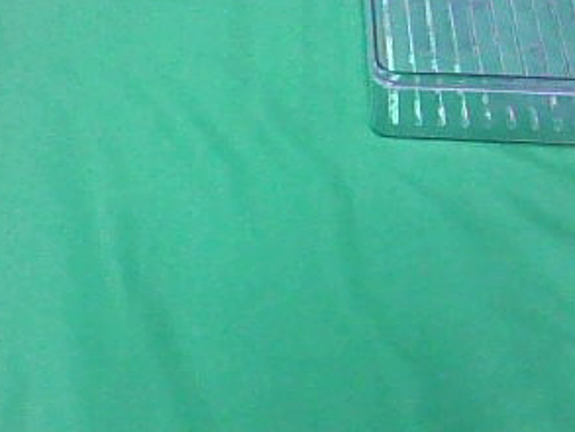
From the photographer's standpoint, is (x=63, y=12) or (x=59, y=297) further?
(x=63, y=12)

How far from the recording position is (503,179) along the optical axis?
45.2 cm

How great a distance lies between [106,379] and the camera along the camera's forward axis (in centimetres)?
38.5

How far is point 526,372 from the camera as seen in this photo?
401 mm

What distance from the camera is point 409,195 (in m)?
0.44

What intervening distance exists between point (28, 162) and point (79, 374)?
0.11m

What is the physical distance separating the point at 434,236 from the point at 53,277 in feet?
0.54

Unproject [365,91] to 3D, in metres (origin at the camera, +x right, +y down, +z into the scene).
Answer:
(0.039, -0.061, 0.476)

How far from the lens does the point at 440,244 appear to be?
0.43 meters

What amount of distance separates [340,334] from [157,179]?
0.11m

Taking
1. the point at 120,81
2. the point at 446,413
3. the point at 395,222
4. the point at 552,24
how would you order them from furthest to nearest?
1. the point at 552,24
2. the point at 120,81
3. the point at 395,222
4. the point at 446,413

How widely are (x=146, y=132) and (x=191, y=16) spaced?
8.0 centimetres

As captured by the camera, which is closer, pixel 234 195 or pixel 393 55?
pixel 234 195

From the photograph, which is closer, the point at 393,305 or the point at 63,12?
the point at 393,305

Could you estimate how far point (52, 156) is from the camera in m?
0.44

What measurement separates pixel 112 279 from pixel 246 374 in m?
0.07

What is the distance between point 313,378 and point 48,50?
0.705 ft

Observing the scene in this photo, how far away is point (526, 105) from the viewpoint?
1.531 ft

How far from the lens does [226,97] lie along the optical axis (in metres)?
0.47

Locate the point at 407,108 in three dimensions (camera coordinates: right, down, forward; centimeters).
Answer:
(5.7, -5.1, 46.6)

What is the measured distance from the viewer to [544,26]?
509 mm

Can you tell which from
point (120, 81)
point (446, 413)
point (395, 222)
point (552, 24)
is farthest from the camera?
point (552, 24)

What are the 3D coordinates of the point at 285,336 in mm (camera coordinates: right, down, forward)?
(-1, 48, 401)
